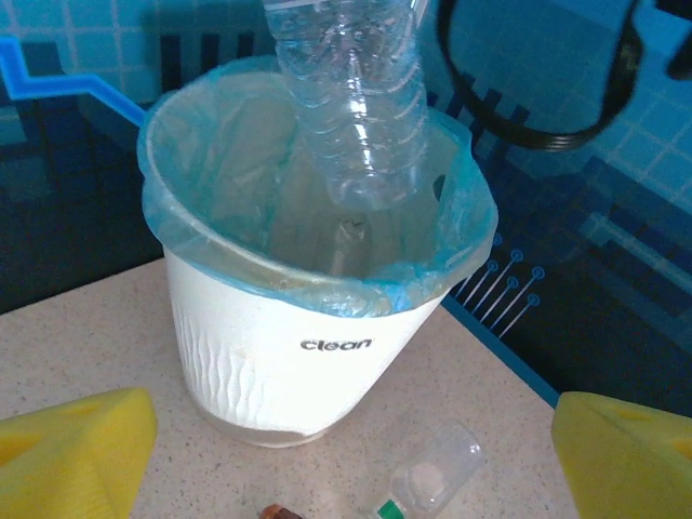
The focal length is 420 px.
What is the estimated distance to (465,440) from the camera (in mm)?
450

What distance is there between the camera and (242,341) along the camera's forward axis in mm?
289

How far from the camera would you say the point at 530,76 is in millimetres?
494

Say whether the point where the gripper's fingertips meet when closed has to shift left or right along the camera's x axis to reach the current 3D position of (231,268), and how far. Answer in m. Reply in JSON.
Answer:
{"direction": "left", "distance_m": 0.063}

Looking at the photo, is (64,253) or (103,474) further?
(64,253)

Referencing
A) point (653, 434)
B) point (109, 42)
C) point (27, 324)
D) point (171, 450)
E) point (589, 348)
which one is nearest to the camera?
point (653, 434)

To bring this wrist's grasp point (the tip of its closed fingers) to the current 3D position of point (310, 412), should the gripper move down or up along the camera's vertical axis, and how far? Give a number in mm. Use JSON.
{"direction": "down", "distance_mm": 105}

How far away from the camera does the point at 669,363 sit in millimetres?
491

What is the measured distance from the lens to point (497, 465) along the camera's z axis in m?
0.50

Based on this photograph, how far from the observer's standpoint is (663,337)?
0.49 metres

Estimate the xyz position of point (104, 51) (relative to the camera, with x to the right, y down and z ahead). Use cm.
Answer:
(-21.8, -18.7, 37.5)

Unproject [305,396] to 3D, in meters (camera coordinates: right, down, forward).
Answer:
(-0.034, 0.114, 0.348)

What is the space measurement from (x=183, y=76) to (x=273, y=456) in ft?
1.35

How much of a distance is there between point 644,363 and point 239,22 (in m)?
0.62

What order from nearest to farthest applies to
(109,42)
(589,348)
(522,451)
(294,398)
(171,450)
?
(294,398) → (109,42) → (171,450) → (522,451) → (589,348)

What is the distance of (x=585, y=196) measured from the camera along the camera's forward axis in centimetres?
49.6

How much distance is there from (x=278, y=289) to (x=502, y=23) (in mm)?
458

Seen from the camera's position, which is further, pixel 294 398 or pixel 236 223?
pixel 236 223

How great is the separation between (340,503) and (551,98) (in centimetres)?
50.4

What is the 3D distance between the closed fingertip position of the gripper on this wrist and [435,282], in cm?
16.1

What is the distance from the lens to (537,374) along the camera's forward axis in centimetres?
62.3

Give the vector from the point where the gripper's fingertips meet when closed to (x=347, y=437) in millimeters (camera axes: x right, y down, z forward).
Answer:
(1, 169, 385)

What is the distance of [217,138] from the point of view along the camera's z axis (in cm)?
35.2

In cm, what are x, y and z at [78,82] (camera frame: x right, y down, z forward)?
(-24.3, -16.0, 37.8)

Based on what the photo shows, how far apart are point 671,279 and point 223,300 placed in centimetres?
48.0

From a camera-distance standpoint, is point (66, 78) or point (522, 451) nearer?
point (66, 78)

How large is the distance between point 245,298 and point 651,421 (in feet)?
0.68
